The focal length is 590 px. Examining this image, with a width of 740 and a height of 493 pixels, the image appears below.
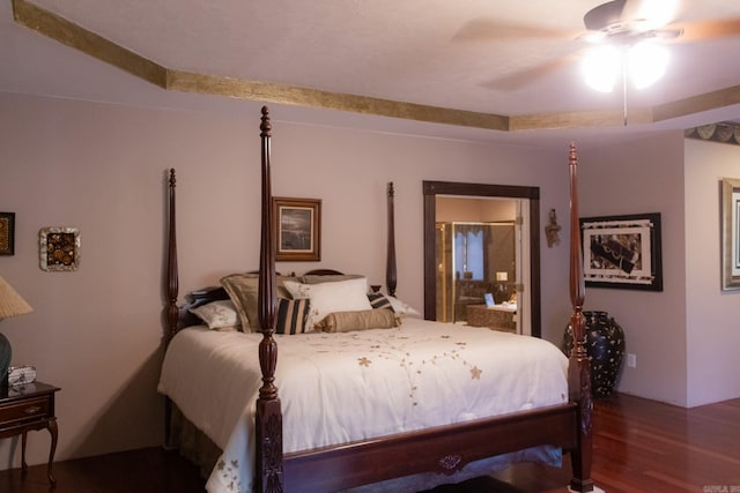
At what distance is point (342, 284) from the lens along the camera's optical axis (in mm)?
4059

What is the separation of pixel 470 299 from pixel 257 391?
554 cm

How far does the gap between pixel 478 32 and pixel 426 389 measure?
69.6 inches

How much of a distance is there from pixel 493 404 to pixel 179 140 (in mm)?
2723

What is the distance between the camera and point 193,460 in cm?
354

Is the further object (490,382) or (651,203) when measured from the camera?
(651,203)

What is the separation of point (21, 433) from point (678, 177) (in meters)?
4.94

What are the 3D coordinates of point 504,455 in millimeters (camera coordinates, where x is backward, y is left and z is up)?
(-3045, -693, -1076)

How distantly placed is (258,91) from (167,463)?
2415 mm

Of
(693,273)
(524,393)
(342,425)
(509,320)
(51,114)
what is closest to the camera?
(342,425)

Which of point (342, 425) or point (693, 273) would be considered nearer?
point (342, 425)

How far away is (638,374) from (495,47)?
339 cm

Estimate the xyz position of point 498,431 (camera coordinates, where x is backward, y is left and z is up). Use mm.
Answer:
(-2900, -632, -906)

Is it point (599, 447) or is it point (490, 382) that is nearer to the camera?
point (490, 382)

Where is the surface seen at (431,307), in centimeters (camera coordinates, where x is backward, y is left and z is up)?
(-509, -53, -53)

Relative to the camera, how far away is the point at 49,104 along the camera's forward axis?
12.1 ft

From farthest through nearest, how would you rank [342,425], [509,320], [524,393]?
[509,320]
[524,393]
[342,425]

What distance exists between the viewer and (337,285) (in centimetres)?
402

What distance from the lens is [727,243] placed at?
496 centimetres

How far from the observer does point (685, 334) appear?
476 centimetres

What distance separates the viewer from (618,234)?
5348 millimetres

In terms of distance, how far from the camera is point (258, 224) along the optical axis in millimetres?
4383

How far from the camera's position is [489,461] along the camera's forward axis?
9.94ft
